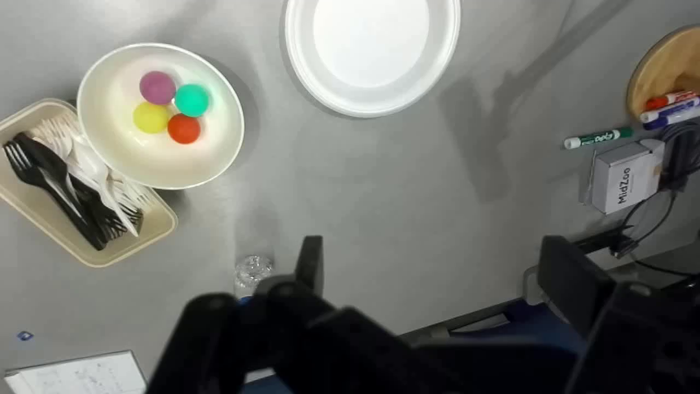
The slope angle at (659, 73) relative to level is 1 deg.
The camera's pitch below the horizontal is 57 deg.
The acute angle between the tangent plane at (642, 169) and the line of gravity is 89 deg.
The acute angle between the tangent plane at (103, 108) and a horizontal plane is 61 deg.
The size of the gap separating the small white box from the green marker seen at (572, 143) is 2 cm.
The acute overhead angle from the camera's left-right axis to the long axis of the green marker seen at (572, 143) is 8 deg.
